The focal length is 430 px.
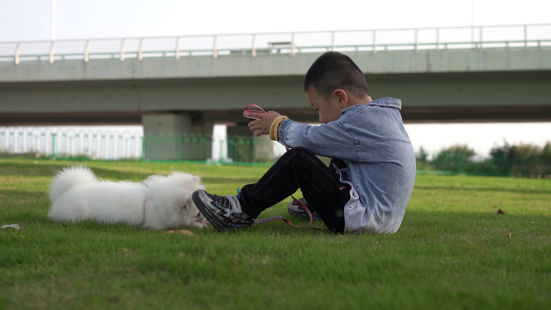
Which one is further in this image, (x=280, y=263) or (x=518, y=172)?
(x=518, y=172)

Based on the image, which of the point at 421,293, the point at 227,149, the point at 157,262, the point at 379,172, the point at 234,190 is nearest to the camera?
the point at 421,293

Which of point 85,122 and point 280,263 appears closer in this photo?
point 280,263

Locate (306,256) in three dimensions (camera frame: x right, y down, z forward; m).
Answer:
(0.17, 0.56, 2.39)

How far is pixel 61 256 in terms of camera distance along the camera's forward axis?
7.97 ft

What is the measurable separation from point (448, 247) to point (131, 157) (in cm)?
2025

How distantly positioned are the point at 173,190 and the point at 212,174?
11.0 m

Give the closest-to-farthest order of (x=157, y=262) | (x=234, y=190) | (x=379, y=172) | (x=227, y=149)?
(x=157, y=262), (x=379, y=172), (x=234, y=190), (x=227, y=149)

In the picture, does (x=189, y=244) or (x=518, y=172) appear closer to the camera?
(x=189, y=244)

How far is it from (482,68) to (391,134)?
1825 centimetres

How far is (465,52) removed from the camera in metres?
19.2

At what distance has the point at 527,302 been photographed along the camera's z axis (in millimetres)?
1747

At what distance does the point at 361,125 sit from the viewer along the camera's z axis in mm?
3244

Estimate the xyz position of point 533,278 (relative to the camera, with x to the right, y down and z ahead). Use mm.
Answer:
(1302, 623, 2180)

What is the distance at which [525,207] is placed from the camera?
6715 mm

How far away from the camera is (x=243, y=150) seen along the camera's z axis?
80.0 ft

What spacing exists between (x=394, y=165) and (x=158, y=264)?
1908 mm

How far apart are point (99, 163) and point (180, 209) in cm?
1349

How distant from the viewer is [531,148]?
93.4 feet

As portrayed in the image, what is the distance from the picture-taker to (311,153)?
3242 mm

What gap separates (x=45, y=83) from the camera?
22.7 m

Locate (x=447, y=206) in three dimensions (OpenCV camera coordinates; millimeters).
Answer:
(2640, 781, 6605)

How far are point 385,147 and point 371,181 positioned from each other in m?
0.28
